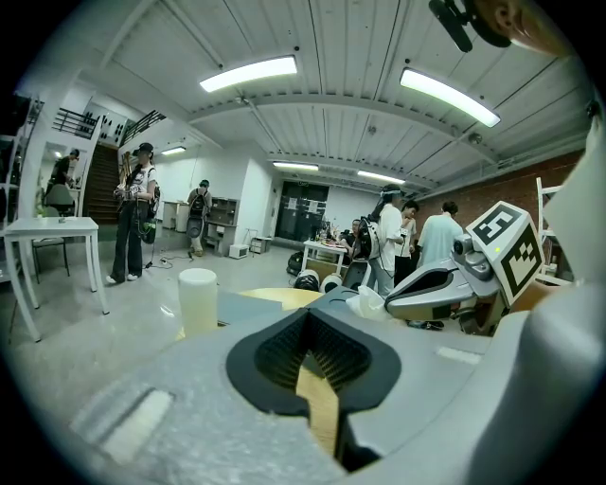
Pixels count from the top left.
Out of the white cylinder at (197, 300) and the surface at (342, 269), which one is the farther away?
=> the surface at (342, 269)
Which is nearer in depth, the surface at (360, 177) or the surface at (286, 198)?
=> the surface at (360, 177)
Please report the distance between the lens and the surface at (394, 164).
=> 2.94 metres
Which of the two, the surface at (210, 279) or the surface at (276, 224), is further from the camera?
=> the surface at (276, 224)
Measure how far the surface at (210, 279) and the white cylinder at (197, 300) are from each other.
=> 0.04 metres
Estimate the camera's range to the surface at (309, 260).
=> 2.12 metres
